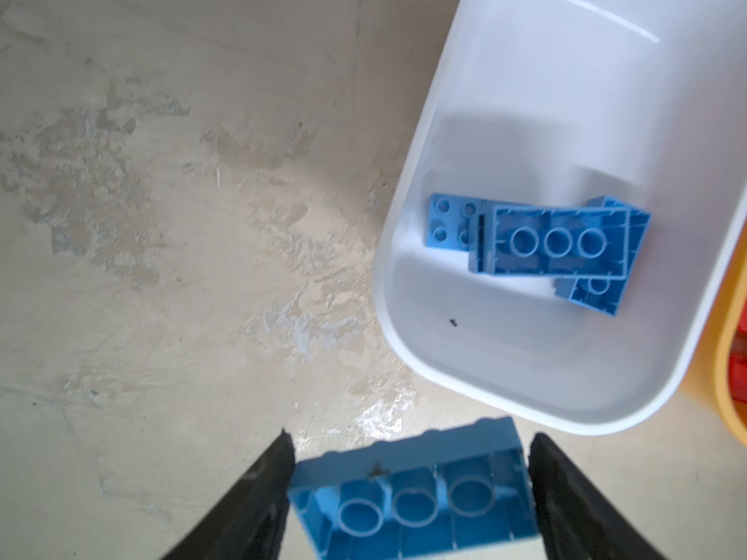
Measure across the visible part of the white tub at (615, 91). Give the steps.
Actual size ≈ 16.3 cm
Edges: (420, 117), (740, 228)
Apparent size = sqrt((740 - 420)^2 + (228 - 117)^2) = 339 px
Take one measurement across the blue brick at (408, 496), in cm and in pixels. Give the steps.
Actual size ≈ 6.3 cm
Edges: (298, 518), (527, 474)
Apparent size = sqrt((527 - 298)^2 + (518 - 474)^2) = 233 px
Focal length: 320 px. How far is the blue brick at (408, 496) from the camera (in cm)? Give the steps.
Depth = focal length * actual size / apparent size = 320 * 6.3 / 233 = 8.7 cm
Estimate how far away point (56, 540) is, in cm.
22.1
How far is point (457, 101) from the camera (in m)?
0.211
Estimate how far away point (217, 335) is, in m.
0.218
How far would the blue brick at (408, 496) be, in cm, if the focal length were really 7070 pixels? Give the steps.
Depth = focal length * actual size / apparent size = 7070 * 6.3 / 233 = 191.2 cm
